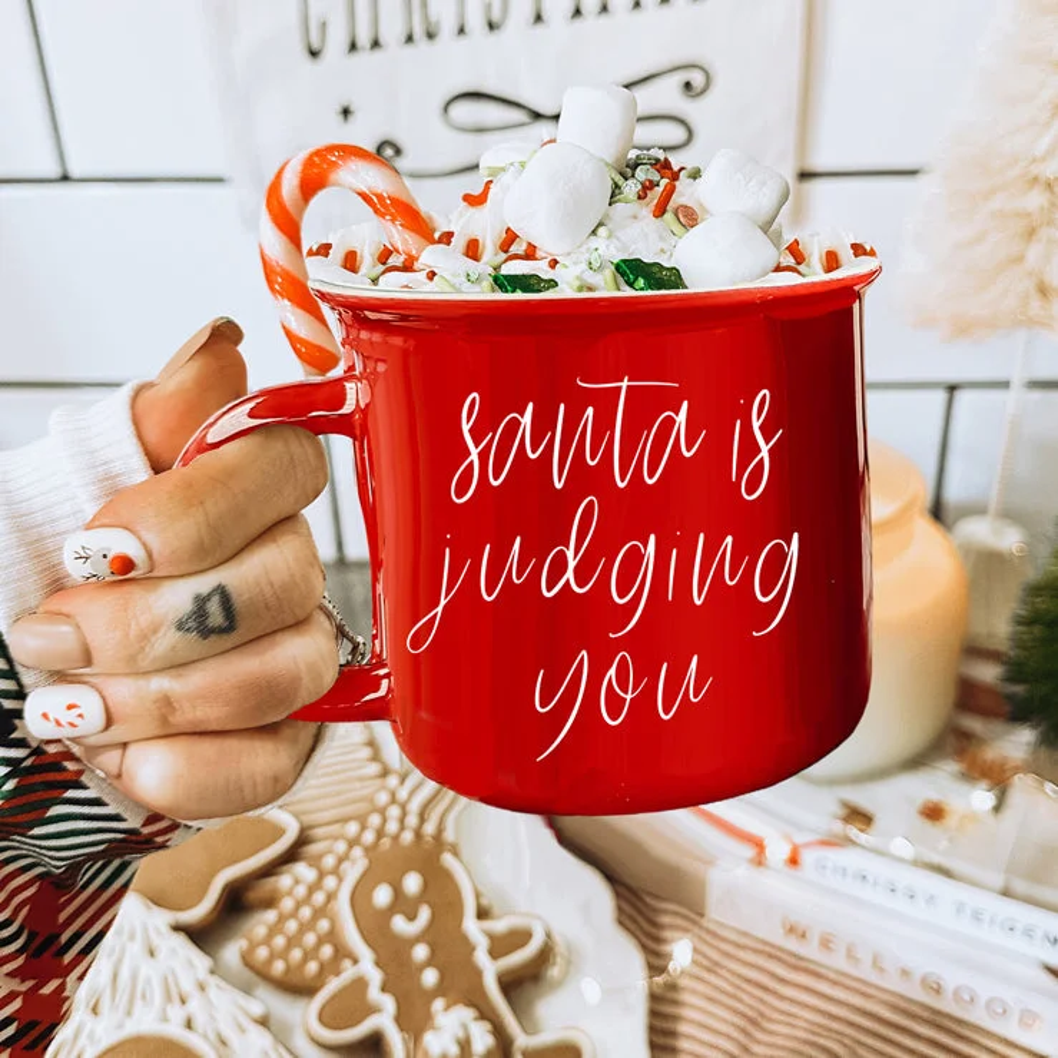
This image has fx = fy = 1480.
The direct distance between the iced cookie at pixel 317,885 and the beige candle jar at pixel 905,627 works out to 163 mm.
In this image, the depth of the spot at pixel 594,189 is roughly 255 mm.
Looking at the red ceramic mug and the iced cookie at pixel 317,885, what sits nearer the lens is the red ceramic mug.
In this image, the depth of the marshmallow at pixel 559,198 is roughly 252 mm.
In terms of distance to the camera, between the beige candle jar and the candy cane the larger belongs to the beige candle jar.
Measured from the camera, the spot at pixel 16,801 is 308 mm away.
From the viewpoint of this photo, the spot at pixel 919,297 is 401 mm away.
